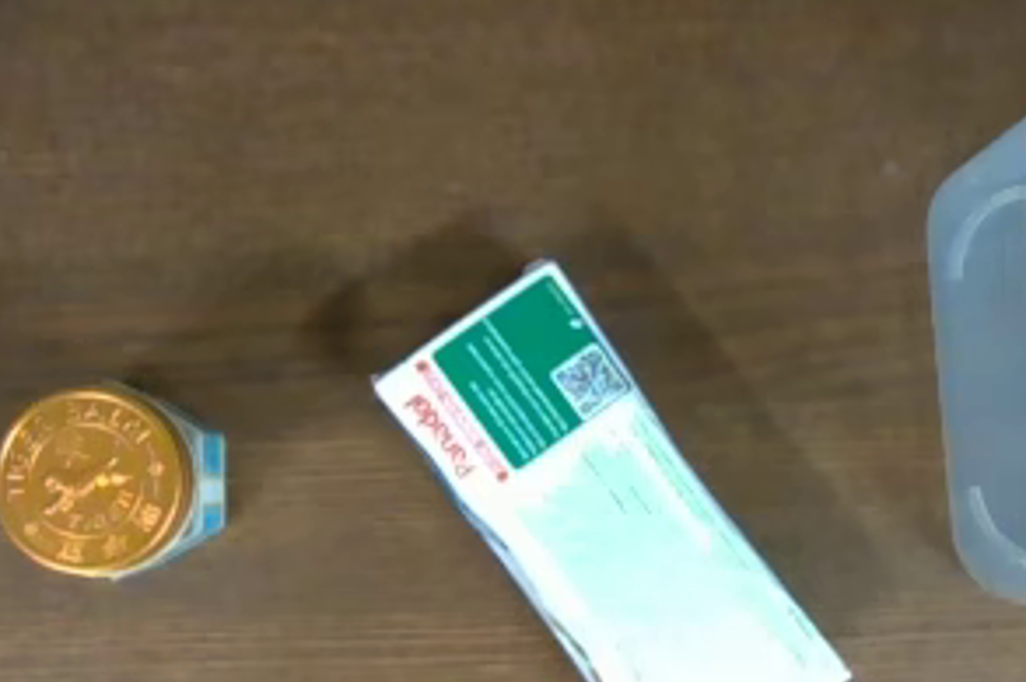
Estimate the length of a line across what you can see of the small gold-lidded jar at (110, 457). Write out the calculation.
Actual size ≈ 3.9 cm
Edge pixels: (110, 386), (110, 575)
Size in pixels = 575 - 386 = 189 px
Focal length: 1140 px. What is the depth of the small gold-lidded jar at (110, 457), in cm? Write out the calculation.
Distance from the camera = focal length × actual size / size in pixels = 1140 × 3.9 / 189 = 23.5 cm
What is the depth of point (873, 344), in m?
0.300
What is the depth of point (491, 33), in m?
0.294
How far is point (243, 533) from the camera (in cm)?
28.7
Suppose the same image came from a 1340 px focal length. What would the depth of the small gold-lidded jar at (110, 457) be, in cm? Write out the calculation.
Distance from the camera = focal length × actual size / size in pixels = 1340 × 3.9 / 189 = 27.7 cm
